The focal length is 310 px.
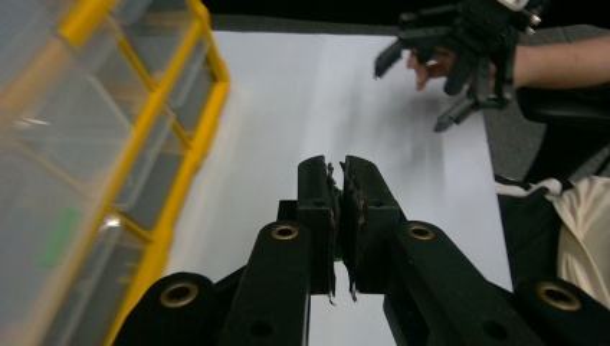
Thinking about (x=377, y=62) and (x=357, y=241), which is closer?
(x=357, y=241)

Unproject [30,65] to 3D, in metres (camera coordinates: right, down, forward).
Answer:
(-0.166, -0.065, 0.189)

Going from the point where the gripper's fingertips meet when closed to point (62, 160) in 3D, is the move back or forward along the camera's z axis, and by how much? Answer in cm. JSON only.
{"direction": "forward", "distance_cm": 10.3}

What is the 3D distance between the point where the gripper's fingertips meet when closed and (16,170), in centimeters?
19.8

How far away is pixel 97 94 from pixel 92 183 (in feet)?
0.23

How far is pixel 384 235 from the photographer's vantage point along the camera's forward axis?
0.252 feet

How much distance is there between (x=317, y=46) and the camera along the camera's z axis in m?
0.51

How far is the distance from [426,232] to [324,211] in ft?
0.08

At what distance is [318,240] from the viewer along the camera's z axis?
7.9cm

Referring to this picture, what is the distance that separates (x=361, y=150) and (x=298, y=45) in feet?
0.76

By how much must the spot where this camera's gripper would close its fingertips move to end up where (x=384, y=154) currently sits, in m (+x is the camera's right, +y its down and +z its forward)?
(0.091, -0.029, 0.278)

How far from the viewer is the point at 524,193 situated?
1.299 feet

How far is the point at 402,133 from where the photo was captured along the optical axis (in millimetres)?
406

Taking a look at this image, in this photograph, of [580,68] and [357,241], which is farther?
[580,68]

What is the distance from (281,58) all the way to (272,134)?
15.6cm

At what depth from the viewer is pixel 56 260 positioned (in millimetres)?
217

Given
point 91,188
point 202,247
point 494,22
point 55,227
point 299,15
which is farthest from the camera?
point 299,15

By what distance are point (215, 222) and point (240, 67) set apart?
26.6cm

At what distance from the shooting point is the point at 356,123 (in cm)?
42.0

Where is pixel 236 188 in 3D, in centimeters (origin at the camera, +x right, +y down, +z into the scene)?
(-8.1, 1.9, 38.1)

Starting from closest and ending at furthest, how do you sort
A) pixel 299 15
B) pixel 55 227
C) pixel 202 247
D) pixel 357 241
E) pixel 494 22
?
1. pixel 357 241
2. pixel 55 227
3. pixel 494 22
4. pixel 202 247
5. pixel 299 15

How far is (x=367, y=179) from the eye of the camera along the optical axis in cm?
8.8

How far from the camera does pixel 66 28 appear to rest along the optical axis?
21.1 cm

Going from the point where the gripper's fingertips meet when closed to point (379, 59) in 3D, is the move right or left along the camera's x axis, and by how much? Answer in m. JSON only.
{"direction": "right", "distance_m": 0.067}

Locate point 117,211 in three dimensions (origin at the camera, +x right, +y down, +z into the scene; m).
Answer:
(-0.159, 0.033, 0.264)

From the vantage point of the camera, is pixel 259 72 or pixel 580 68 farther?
pixel 259 72

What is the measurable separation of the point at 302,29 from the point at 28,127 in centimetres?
137.0
